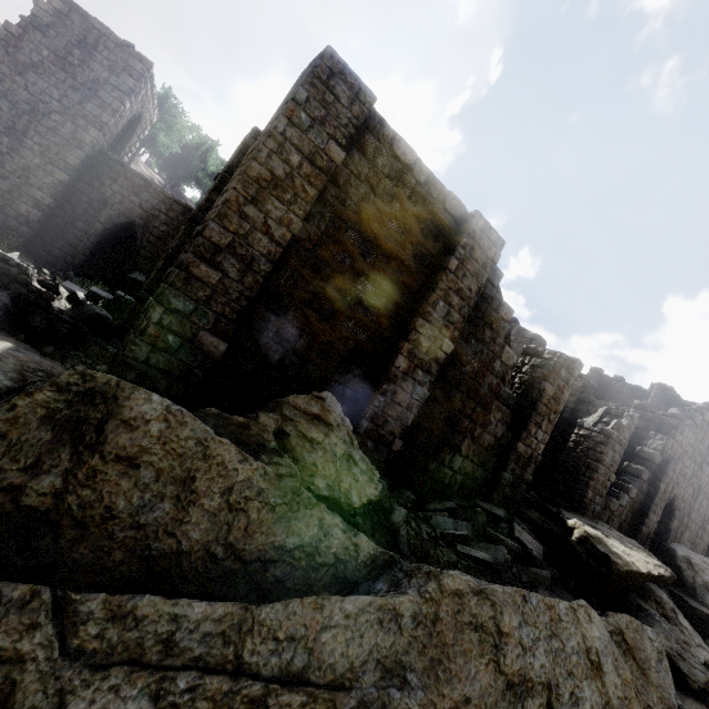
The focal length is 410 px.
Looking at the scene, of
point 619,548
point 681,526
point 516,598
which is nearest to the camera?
point 516,598

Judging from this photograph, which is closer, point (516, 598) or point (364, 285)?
point (516, 598)

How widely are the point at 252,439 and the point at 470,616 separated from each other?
394 centimetres

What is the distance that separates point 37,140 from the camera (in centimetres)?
1804

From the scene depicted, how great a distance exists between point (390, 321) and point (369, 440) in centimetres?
274

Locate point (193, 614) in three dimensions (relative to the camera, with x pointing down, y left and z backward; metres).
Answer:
(2.70, 1.67, -4.47)

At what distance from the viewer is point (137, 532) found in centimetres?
496

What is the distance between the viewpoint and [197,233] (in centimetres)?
751

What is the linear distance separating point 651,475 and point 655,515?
5.72 ft

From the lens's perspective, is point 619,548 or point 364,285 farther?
point 619,548

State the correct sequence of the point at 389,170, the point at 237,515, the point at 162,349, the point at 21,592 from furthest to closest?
the point at 389,170 → the point at 162,349 → the point at 237,515 → the point at 21,592

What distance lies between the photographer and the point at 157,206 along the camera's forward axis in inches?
828

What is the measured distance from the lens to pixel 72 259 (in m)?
20.0

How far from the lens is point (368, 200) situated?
860 cm

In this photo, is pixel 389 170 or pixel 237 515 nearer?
pixel 237 515

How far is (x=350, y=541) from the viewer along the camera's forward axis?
20.3 feet

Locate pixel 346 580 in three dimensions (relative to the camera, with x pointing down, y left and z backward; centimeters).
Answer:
(314, 9, -588)

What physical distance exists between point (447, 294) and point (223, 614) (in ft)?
24.7

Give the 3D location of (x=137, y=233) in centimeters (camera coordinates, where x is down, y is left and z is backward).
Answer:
(-611, 1085, -2078)

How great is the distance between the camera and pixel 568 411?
71.7ft

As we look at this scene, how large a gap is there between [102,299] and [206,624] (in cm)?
1253

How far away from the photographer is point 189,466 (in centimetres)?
540

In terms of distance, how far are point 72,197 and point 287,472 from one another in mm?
20593
